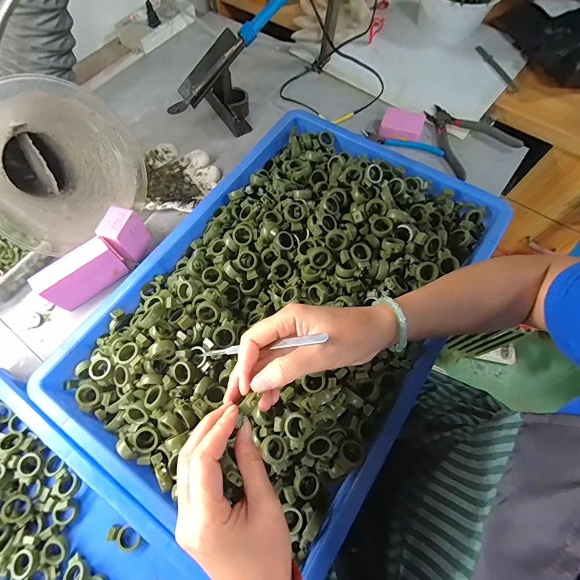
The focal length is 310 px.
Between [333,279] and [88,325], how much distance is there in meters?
0.311

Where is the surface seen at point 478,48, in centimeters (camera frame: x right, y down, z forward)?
(41.2, -52.9, 73.4)

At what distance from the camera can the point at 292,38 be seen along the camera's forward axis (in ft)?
2.423

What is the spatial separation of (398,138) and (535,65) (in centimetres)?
38.1

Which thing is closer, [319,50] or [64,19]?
[64,19]

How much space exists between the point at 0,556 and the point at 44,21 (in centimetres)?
69.6

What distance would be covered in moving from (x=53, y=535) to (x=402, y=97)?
100.1 cm

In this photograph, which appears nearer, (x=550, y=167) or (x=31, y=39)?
(x=31, y=39)

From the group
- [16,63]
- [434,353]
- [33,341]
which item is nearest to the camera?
[434,353]

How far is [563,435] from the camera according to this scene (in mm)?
224

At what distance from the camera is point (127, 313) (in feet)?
1.285

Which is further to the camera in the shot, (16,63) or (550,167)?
(550,167)

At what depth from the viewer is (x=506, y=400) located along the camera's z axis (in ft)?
3.690

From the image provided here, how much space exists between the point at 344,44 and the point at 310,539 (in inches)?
34.76

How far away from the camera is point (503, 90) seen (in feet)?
2.222

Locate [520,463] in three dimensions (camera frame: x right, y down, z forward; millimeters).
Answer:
(176, 134, 236)

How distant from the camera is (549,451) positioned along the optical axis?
0.225 metres

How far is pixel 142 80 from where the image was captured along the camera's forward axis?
0.701 m

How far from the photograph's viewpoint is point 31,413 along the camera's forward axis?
31.8cm

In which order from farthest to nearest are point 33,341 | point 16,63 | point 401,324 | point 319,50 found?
point 319,50, point 16,63, point 33,341, point 401,324

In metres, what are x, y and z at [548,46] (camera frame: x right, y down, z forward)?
(0.528, -0.494, 0.689)

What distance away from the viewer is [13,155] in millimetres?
542

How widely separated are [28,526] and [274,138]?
61.7 centimetres
